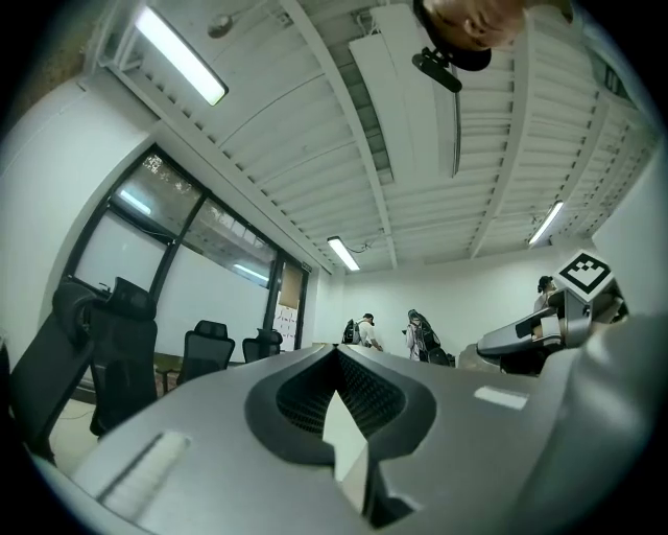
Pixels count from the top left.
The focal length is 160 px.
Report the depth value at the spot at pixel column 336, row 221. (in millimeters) 2528 mm
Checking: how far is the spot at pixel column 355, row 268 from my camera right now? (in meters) 3.097 m
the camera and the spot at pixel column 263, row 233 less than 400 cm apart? yes
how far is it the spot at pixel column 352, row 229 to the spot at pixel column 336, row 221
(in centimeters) 33.4 cm
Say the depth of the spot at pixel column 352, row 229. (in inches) 105.6 in
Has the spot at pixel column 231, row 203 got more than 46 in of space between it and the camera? yes
